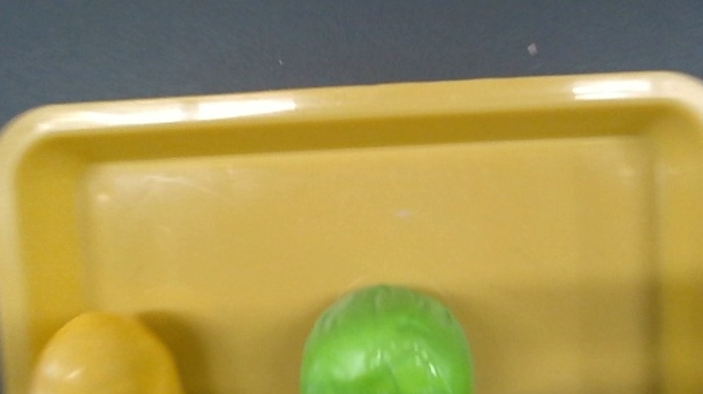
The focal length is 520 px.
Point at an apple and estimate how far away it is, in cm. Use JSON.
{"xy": [388, 374], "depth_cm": 18.6}
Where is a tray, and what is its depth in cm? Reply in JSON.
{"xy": [354, 114], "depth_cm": 22.5}
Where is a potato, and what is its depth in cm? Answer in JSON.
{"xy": [101, 393], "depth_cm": 21.2}
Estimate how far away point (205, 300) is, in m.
0.259
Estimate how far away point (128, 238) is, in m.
0.258
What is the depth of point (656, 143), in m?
0.243
